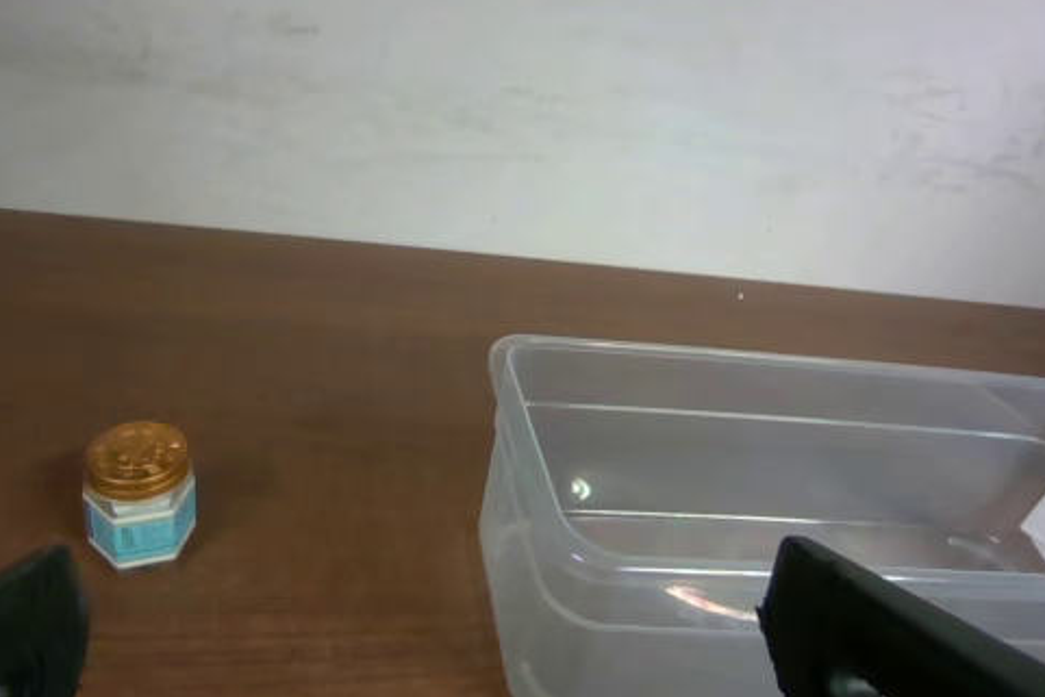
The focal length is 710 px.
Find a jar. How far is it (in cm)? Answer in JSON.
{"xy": [137, 487], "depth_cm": 27.4}
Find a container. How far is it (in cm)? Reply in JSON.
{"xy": [683, 454], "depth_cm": 35.2}
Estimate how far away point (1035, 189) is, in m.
0.68
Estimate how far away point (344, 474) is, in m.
0.36
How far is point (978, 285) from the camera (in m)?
0.73
